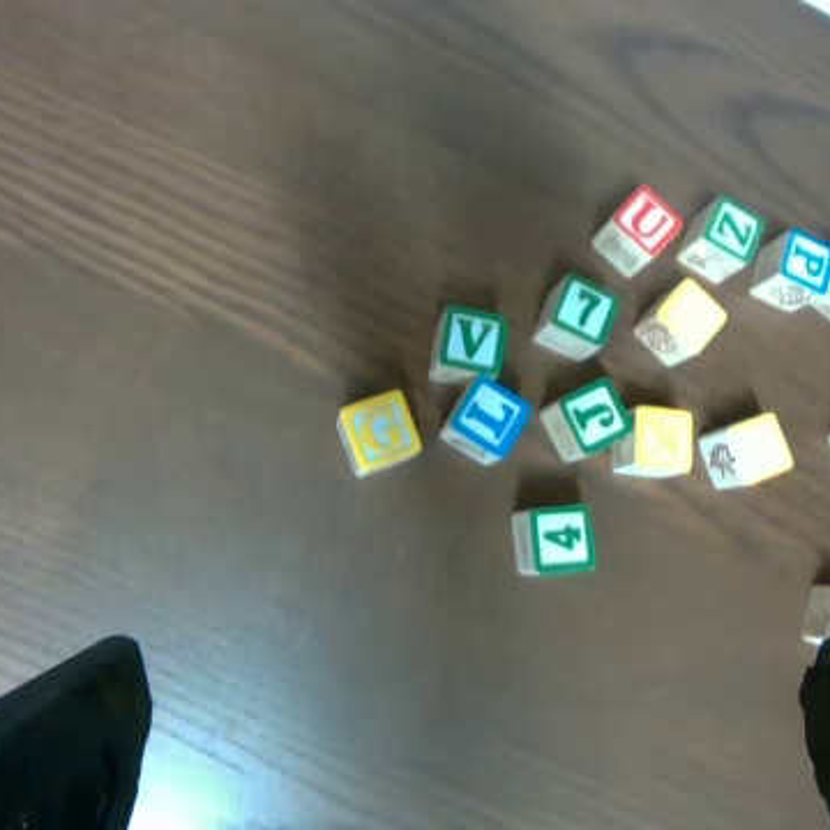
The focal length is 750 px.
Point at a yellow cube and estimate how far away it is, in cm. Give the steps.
Pixel: (653, 453)
Edge pixels: (621, 441), (692, 441)
Size in pixels = 692 - 621 = 71 px
True size ~ 3.6 cm
Depth = focal length * true size / size in pixels = 750 * 3.6 / 71 = 38.0 cm
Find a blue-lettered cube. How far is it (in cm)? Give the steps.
Pixel: (489, 416)
Edge pixels: (466, 455), (507, 390)
Size in pixels = sqrt((507 - 466)**2 + (455 - 390)**2) = 77 px
True size ~ 3.6 cm
Depth = focal length * true size / size in pixels = 750 * 3.6 / 77 = 35.1 cm
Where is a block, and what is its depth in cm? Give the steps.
Pixel: (376, 425)
Edge pixels: (343, 445), (410, 421)
Size in pixels = sqrt((410 - 343)**2 + (445 - 421)**2) = 71 px
True size ~ 3.2 cm
Depth = focal length * true size / size in pixels = 750 * 3.2 / 71 = 33.8 cm
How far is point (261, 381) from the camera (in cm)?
36.1
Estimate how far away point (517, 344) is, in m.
0.393
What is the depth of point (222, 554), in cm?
34.4
